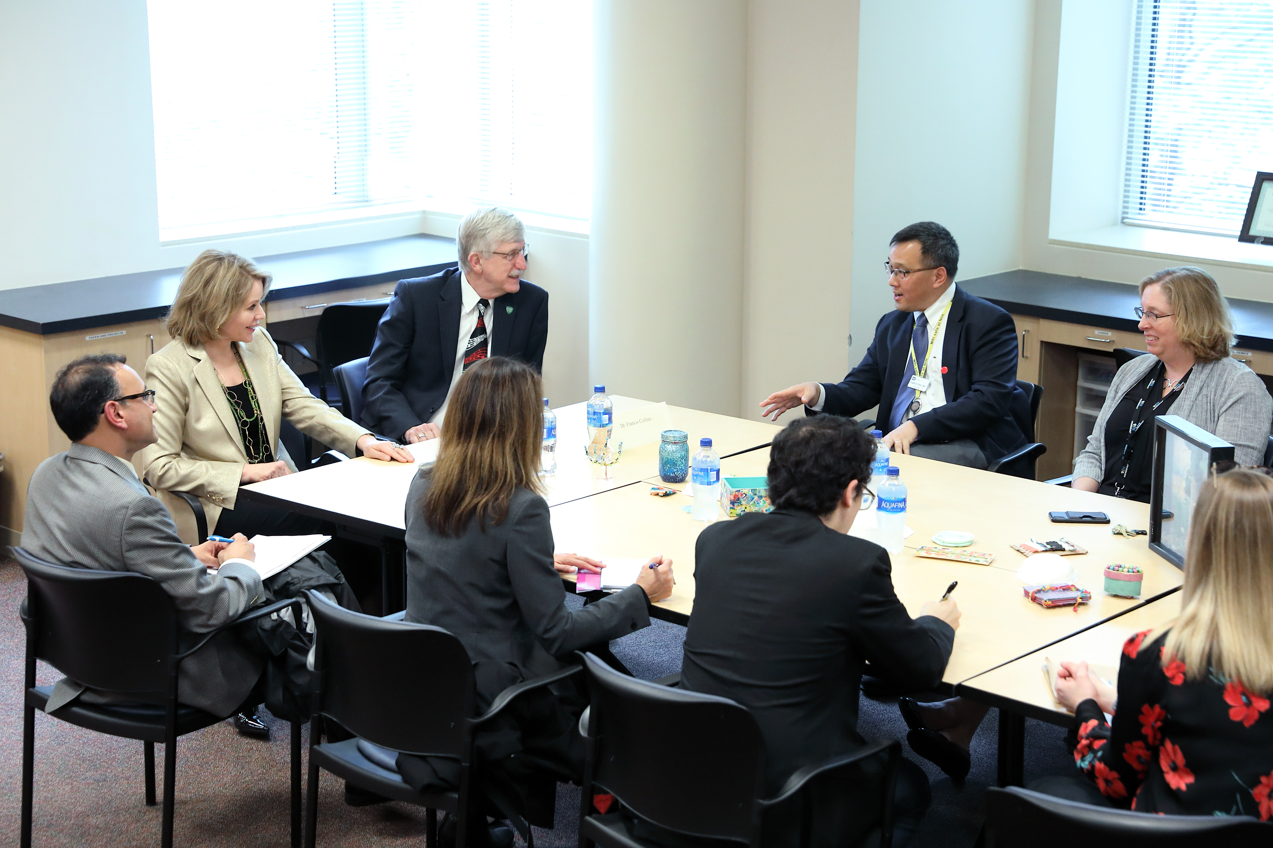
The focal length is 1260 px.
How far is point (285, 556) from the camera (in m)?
3.293
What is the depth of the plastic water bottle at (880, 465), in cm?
357.4
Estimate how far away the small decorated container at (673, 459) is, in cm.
369.1
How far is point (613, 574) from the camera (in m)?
2.951
